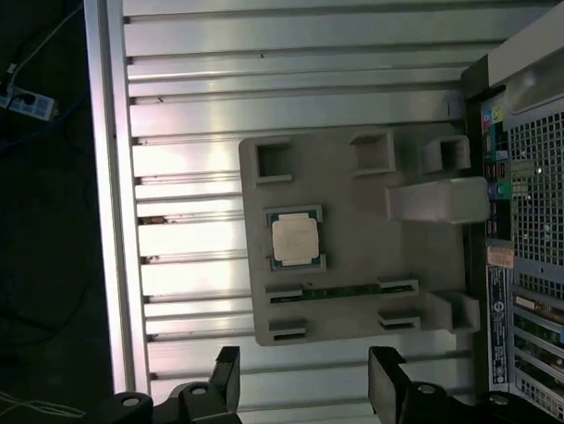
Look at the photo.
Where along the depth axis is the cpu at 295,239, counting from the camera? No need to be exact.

about 35 cm

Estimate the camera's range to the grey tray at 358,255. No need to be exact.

about 36 cm

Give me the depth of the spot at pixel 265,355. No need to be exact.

about 37 cm

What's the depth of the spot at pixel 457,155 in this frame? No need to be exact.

about 34 cm

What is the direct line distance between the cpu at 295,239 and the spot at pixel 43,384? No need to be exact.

about 127 cm

